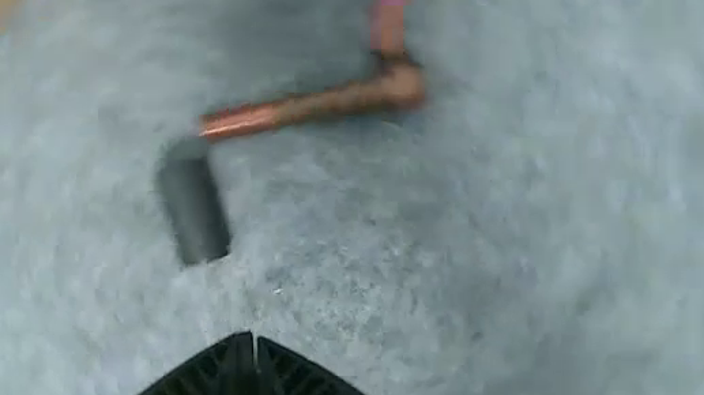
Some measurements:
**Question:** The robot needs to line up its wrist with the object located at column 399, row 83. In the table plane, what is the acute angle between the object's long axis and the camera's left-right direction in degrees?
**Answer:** 8

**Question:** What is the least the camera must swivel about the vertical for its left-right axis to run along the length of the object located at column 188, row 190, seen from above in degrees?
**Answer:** 75

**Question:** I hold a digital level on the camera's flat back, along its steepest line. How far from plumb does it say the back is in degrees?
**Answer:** 86

